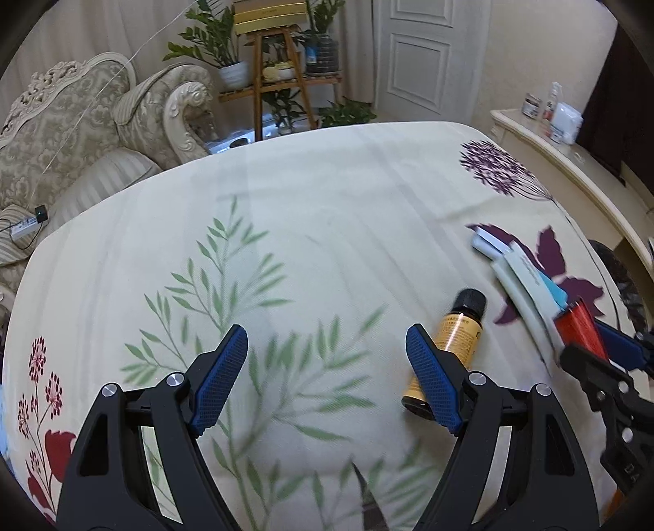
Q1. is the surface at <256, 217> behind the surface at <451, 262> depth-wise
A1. Yes.

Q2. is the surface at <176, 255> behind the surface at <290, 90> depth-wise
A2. No.

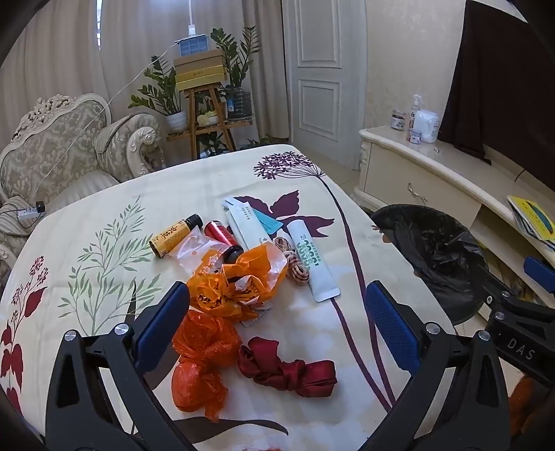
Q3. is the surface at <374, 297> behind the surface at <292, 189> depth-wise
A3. No.

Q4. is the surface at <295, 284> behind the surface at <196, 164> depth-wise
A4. No.

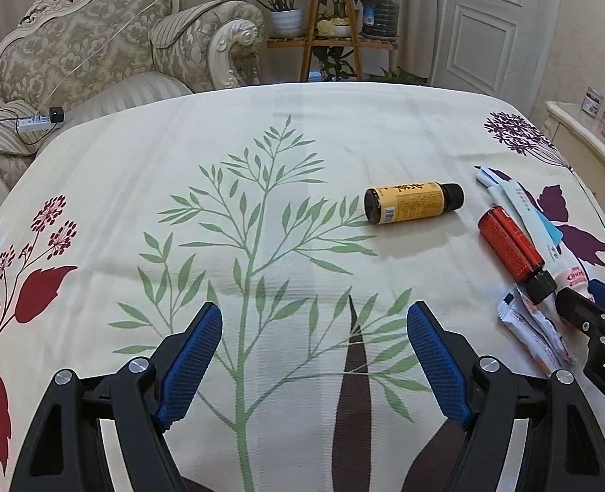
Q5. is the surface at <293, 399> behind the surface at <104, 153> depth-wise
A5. No.

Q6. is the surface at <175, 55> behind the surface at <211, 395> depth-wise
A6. Yes.

